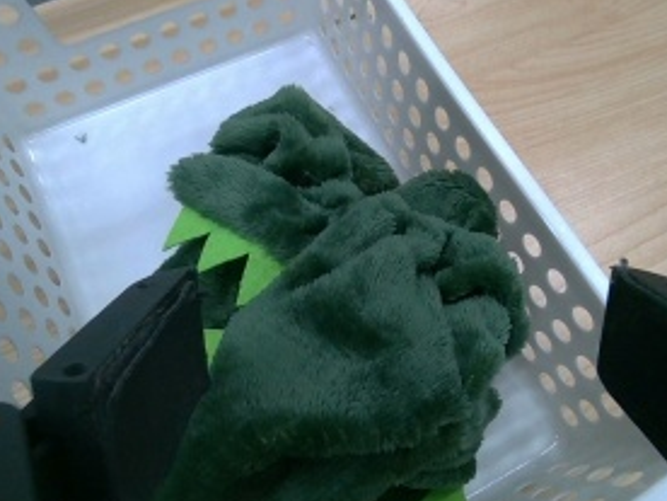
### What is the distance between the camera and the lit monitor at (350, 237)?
I can't spot any lit monitor.

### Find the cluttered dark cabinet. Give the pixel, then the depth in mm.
This photo doesn't show any cluttered dark cabinet.

